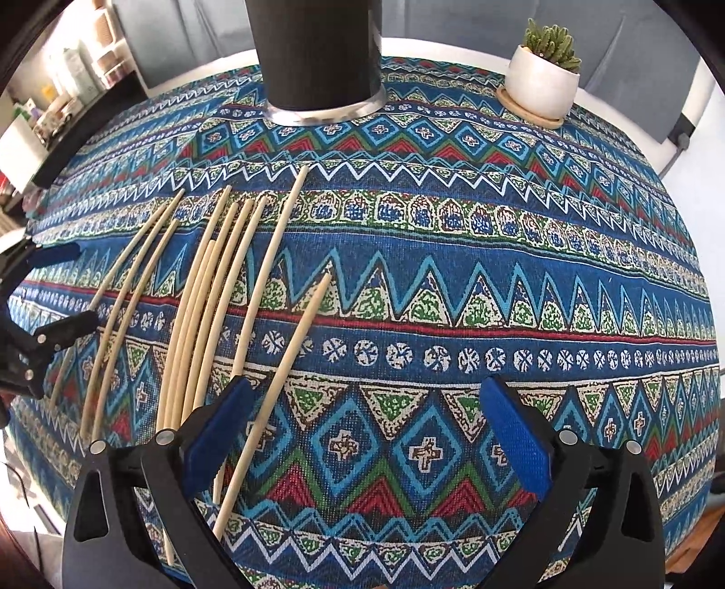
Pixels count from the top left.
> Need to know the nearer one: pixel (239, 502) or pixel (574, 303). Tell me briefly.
I'd say pixel (239, 502).
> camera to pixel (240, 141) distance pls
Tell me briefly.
I'd estimate 189 mm.
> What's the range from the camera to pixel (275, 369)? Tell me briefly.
Maybe 118 mm.
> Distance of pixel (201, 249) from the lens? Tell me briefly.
Its depth is about 141 mm.
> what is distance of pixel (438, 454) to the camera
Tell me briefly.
Around 101 mm.
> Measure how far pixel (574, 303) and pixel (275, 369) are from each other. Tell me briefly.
Approximately 164 mm.
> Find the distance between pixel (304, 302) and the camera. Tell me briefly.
Looks like 131 mm.
